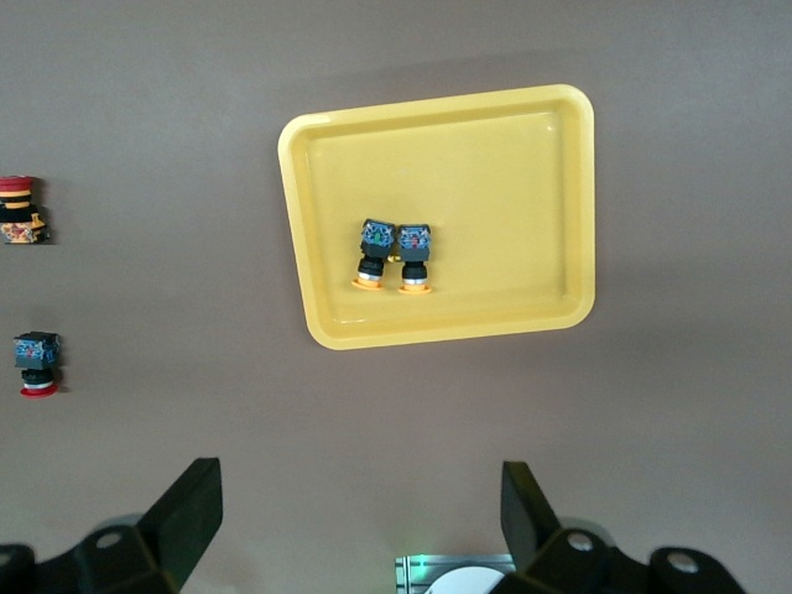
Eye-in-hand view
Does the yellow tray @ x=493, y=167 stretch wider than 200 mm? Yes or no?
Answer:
Yes.
